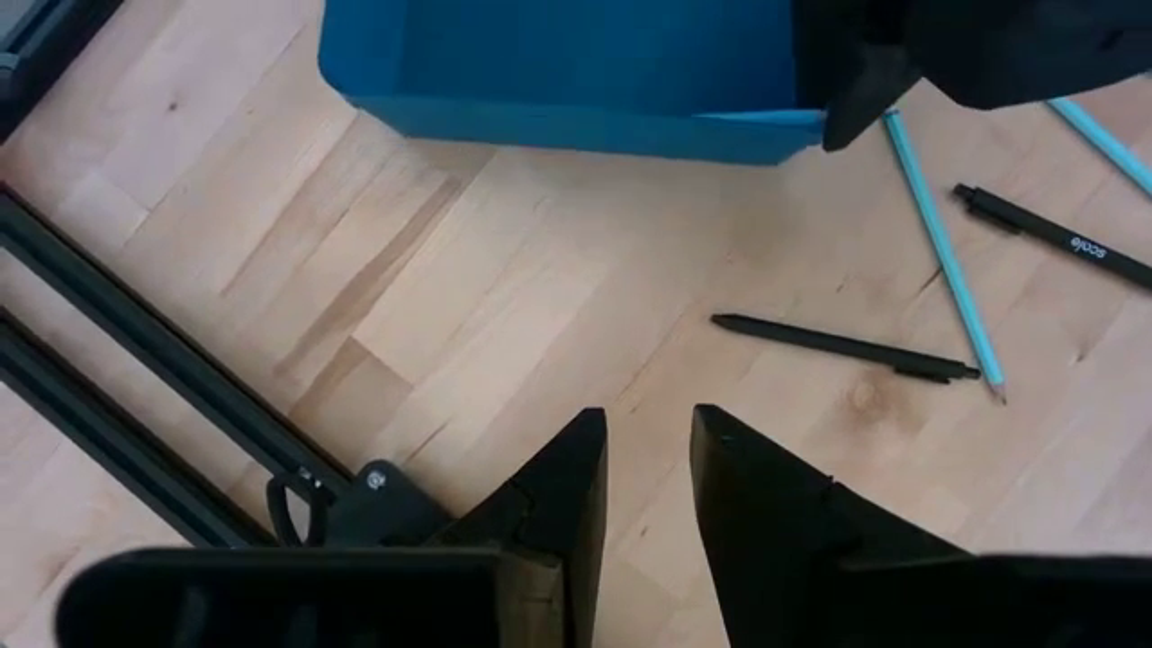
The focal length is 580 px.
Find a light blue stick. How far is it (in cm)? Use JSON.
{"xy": [1070, 110], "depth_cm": 32.4}
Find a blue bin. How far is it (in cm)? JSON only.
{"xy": [641, 78], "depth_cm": 33.7}
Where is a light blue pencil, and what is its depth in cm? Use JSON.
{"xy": [965, 305], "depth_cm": 31.6}
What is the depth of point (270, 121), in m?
0.344
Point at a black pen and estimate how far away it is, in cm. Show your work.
Pixel: (929, 368)
Endpoints: (711, 321), (975, 377)
Size in pixels = sqrt((975 - 711)^2 + (377 - 321)^2) = 270 px
Actual size: about 14.5 cm
Depth = focal length * actual size / size in pixels = 580 * 14.5 / 270 = 31.1 cm
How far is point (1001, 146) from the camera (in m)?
0.326
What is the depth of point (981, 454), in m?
0.313
